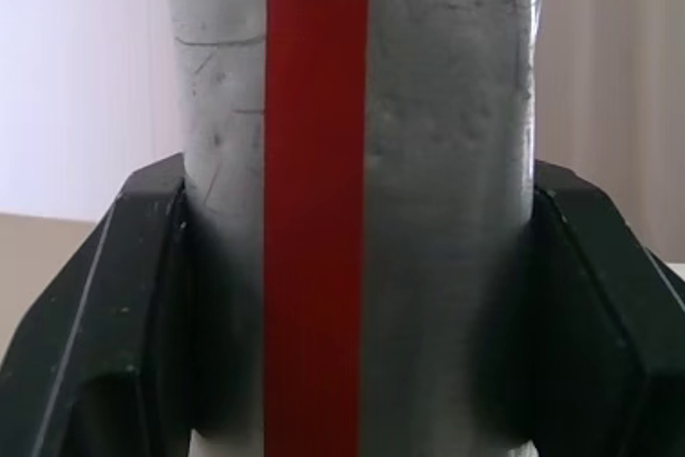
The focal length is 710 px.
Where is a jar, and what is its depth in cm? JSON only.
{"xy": [347, 150], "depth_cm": 6.6}
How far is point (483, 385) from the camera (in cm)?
7.3
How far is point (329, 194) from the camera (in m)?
0.066
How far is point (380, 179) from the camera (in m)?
0.066
